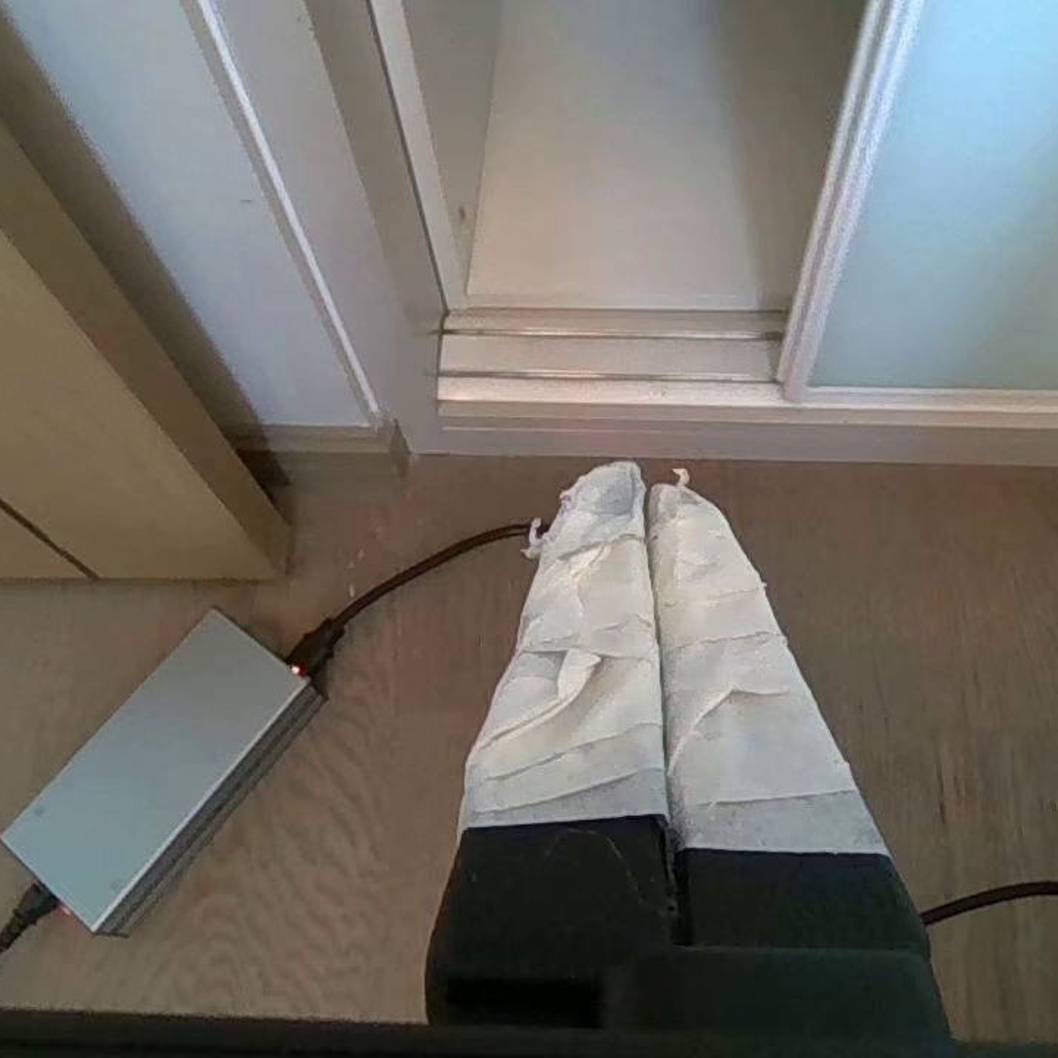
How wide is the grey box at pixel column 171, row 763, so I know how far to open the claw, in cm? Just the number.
11.1

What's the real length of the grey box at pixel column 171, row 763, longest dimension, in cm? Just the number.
21.4

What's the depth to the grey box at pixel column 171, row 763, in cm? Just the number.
67.2

